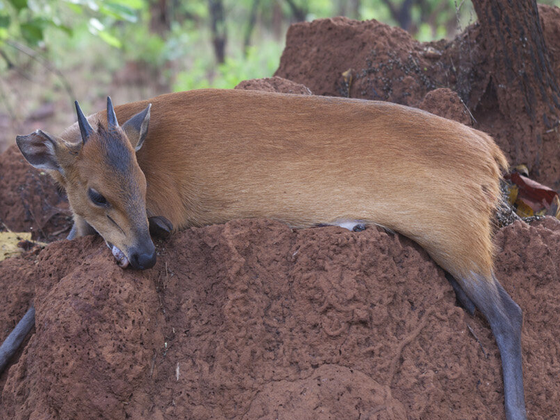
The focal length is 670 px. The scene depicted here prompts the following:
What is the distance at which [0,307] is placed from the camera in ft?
11.0

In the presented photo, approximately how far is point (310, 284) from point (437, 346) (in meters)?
0.64

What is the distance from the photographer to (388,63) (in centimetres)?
460

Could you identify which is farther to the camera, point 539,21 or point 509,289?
point 539,21

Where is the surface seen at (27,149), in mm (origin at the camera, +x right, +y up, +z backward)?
(-1276, 306, -3303)

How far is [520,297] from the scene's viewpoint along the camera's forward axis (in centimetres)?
330

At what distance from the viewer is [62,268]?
323 centimetres

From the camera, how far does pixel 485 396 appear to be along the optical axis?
119 inches

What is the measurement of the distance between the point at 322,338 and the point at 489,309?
796mm

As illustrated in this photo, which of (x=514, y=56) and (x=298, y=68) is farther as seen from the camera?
(x=298, y=68)

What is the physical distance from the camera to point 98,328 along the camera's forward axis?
278cm

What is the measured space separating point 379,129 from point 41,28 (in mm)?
3151

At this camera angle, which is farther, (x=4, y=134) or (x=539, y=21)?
(x=4, y=134)

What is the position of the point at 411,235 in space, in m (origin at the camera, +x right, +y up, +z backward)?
(0.63, -0.12, -3.26)

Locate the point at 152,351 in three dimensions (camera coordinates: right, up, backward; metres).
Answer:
(-0.57, -0.63, -2.95)

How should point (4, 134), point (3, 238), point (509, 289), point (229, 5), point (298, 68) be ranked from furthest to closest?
point (229, 5), point (4, 134), point (298, 68), point (3, 238), point (509, 289)

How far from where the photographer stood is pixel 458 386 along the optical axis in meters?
3.00

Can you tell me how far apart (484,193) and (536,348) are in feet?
2.58

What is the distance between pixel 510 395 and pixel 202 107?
6.75 ft

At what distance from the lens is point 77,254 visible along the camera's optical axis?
3266 millimetres

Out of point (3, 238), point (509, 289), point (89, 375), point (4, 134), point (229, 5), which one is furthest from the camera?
point (229, 5)

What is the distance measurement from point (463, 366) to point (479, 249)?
0.57 meters

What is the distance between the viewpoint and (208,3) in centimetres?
2225
